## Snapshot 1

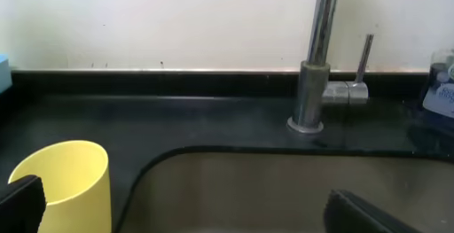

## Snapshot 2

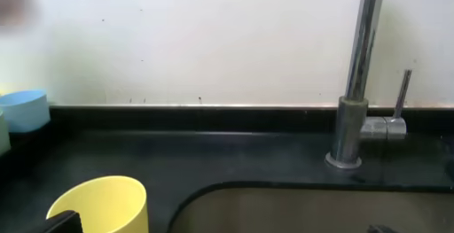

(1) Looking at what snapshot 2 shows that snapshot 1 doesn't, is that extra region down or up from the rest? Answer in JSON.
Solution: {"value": "up"}
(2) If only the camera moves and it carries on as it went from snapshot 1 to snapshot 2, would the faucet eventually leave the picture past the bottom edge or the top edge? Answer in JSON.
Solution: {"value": "the bottom edge"}
